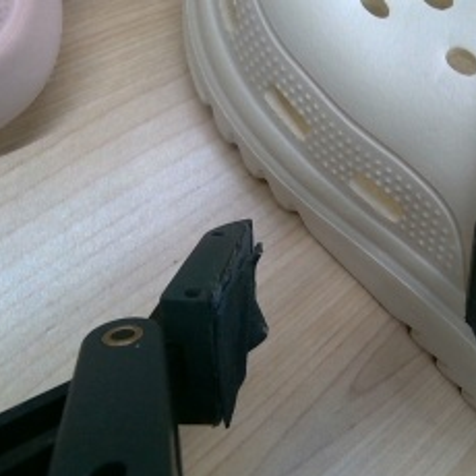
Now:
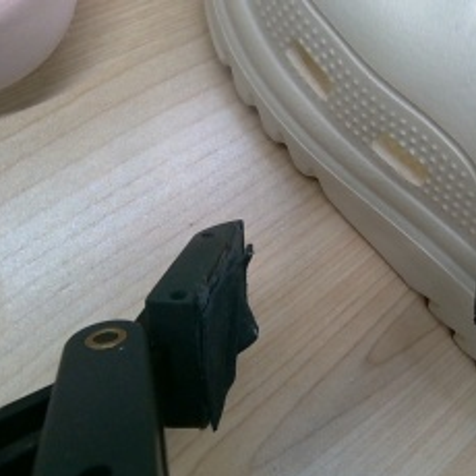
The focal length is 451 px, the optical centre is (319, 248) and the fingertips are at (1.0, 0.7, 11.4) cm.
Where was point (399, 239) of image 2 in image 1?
[379, 272]
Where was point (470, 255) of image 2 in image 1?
[447, 287]
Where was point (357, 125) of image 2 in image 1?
[334, 164]
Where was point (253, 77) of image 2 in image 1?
[233, 117]
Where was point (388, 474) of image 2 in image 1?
out of view
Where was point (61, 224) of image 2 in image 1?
[46, 266]
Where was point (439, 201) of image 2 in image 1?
[415, 237]
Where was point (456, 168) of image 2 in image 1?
[429, 207]
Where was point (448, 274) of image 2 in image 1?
[426, 304]
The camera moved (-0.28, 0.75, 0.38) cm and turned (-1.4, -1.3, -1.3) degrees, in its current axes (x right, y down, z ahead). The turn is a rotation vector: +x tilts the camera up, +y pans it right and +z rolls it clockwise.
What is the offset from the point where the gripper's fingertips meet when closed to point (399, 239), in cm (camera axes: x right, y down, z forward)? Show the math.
Match in image 1: (379, 272)
Lens distortion: small
Corrected for the turn = (379, 272) rotated by (1.4, 1.3, 1.3) degrees = (389, 262)
Parallax in y = 262 - 239 = 23 px
Pixels from centre = 262 - 248 = 14 px
Depth = (focal length × move down - pixels from centre × move ahead) / parallax = (451 × 0.75 - 14 × 0.38) / 23 = (338.25 - 5.32) / 23 = 332.93 / 23 = 14.5 cm
Right of the camera = (x - centre x) × depth / focal length = (399 - 319) × 14.5 / 451 = 2.6 cm
Down from the camera = (y - centre y) × depth / focal length = (239 - 248) × 14.5 / 451 = -0.3 cm
From the fingertips = (right, down, depth) - fingertips = (2.6, -0.3, 14.5) - (1.0, 0.7, 11.4) = (1.6, -1.0, 3.1) cm
Would the fingertips close on that exact spot? no
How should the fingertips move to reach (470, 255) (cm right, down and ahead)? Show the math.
Match in image 1: (447, 287)
Lens distortion: small
Corrected for the turn = (447, 287) rotated by (1.4, 1.3, 1.3) degrees = (457, 279)
Parallax in y = 279 - 255 = 24 px
Pixels from centre = 279 - 248 = 31 px
Depth = (focal length × move down - pixels from centre × move ahead) / parallax = (451 × 0.75 - 31 × 0.38) / 24 = (338.25 - 11.78) / 24 = 326.47 / 24 = 13.6 cm
Right of the camera = (x - centre x) × depth / focal length = (470 - 319) × 13.6 / 451 = 4.6 cm
Down from the camera = (y - centre y) × depth / focal length = (255 - 248) × 13.6 / 451 = 0.2 cm
From the fingertips = (right, down, depth) - fingertips = (4.6, 0.2, 13.6) - (1.0, 0.7, 11.4) = (3.6, -0.5, 2.2) cm
Would the fingertips close on that exact spot? no
